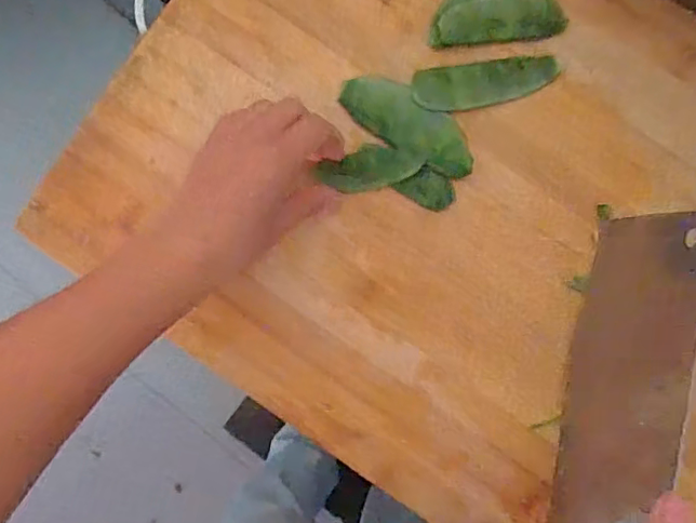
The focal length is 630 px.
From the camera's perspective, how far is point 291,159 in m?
0.34

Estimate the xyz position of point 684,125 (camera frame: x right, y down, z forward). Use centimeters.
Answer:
(21.3, -8.6, 39.9)

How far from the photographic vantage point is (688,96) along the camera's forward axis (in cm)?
39.5

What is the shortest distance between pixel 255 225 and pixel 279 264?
0.07 m

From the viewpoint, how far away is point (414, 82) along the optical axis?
0.40 m

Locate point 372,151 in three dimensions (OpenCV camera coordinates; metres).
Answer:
(0.015, -0.070, 0.400)

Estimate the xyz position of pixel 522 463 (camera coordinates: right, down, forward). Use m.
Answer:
(0.108, 0.125, 0.389)

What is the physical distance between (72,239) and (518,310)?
29.0cm

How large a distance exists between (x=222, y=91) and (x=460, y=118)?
154mm

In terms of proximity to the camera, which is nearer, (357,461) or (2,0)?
(357,461)

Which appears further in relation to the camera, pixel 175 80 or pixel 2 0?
pixel 2 0

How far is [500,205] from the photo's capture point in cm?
40.2

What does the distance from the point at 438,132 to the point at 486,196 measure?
0.05 meters

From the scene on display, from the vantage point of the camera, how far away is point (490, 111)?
40.1 cm

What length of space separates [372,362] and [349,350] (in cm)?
1.6

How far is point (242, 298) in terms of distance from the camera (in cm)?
39.3

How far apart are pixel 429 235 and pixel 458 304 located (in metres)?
0.05

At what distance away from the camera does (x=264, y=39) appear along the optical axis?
16.02 inches

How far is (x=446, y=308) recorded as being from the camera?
39.9 centimetres

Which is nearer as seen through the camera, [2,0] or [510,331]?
[510,331]

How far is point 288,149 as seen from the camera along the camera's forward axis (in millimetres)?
340
